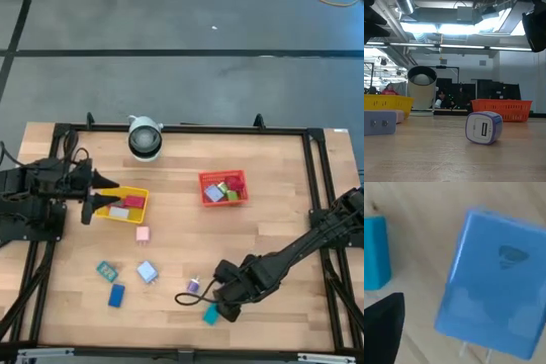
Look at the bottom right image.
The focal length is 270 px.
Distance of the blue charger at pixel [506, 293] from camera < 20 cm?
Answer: yes
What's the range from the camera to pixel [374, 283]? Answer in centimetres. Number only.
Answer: 12.9
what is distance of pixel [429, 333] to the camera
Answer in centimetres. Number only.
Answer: 15.1
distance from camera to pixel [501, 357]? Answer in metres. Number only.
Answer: 0.148
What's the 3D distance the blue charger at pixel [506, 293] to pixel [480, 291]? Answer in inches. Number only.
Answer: 0.4
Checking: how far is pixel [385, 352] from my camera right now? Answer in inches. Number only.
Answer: 3.5
